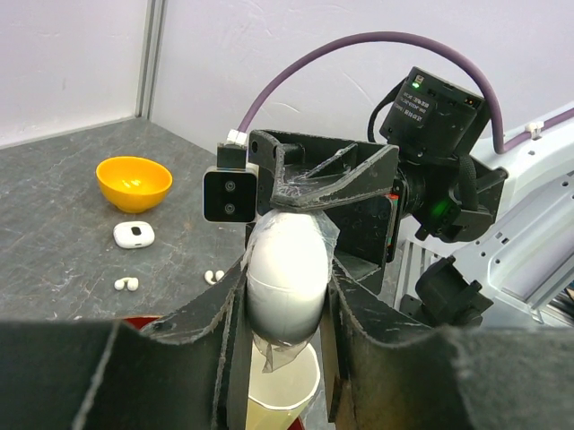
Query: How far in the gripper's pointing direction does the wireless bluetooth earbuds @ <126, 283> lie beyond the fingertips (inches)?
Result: 5.5 in
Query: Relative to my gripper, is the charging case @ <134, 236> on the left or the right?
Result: Left
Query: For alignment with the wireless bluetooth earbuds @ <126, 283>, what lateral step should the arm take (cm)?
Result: Left: 21.1 cm
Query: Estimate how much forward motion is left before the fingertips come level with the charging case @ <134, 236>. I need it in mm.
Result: 215 mm
